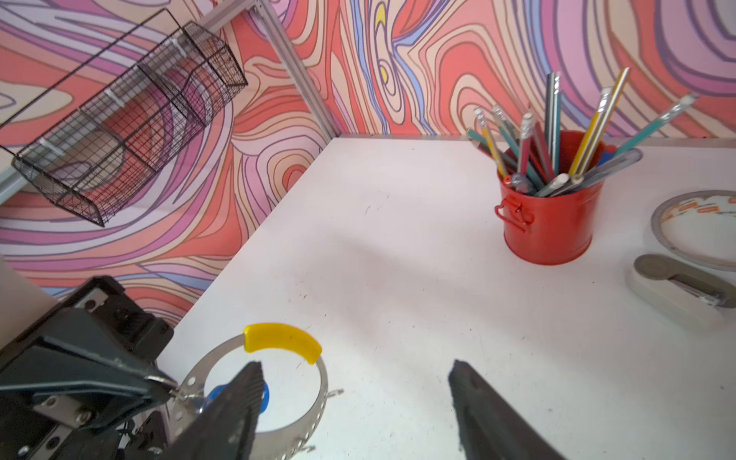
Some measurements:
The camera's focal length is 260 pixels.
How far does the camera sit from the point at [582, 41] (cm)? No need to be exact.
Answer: I'd say 34 cm.
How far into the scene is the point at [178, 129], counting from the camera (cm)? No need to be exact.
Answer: Estimated at 56 cm.
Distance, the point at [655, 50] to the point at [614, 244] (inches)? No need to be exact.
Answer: Somewhere around 9 in.
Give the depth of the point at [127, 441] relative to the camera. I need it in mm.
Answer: Estimated at 444 mm.
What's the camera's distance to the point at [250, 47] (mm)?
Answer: The camera is 640 mm from the point at [250, 47].
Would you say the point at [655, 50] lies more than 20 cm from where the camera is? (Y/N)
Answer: Y.
